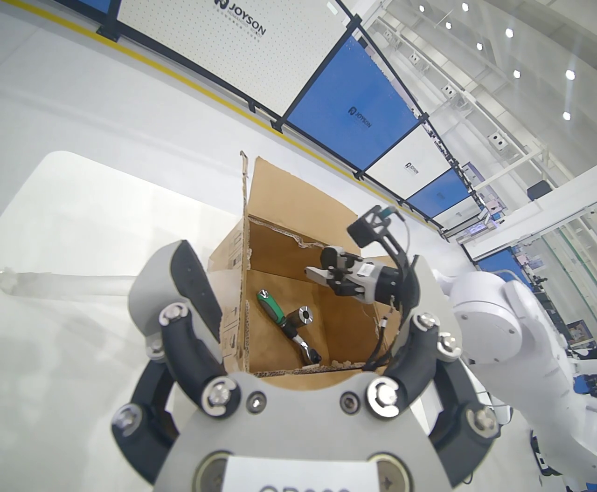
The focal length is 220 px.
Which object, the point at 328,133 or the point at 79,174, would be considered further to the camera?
the point at 328,133

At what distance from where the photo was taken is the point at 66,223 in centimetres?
32.2

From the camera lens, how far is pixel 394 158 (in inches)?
122.88

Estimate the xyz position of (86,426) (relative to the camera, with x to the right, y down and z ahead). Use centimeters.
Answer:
(-25.9, 21.4, 23.8)

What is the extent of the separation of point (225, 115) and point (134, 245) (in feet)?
6.35

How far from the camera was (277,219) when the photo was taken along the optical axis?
0.40 meters

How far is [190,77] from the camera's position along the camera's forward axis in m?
1.83

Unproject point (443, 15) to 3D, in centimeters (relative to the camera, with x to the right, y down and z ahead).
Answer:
(333.2, -556.8, 477.6)

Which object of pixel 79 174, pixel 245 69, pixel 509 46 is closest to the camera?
pixel 79 174

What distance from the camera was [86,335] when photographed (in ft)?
0.92

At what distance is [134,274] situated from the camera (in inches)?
13.91

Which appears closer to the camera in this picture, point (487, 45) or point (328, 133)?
point (328, 133)

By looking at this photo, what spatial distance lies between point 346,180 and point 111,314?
9.670ft

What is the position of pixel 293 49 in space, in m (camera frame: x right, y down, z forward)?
(-0.098, -1.676, 1.817)

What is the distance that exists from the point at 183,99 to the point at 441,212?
4.87m

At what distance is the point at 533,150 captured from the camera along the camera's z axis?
5.30 meters

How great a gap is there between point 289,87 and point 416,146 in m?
1.92

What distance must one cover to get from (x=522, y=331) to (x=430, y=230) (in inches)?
197.91

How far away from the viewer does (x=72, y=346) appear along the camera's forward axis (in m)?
0.27

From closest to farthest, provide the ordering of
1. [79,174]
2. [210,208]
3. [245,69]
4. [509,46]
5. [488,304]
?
[488,304] → [79,174] → [210,208] → [245,69] → [509,46]

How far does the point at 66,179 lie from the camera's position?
348 mm

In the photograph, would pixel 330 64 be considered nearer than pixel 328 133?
Yes

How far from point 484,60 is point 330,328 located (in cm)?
827.8
